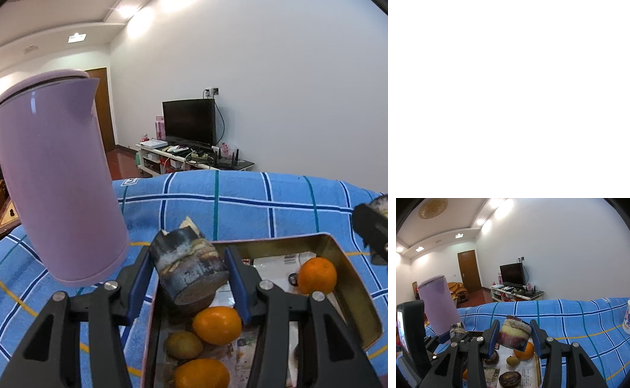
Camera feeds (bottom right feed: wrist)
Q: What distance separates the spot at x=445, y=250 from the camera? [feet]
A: From where the picture was taken, the spot at x=445, y=250 is about 8.9 feet away.
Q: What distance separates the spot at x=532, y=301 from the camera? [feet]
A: From where the picture was taken, the spot at x=532, y=301 is about 1.0 feet away.
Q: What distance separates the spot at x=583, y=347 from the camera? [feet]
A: From where the picture was taken, the spot at x=583, y=347 is about 0.5 feet away.
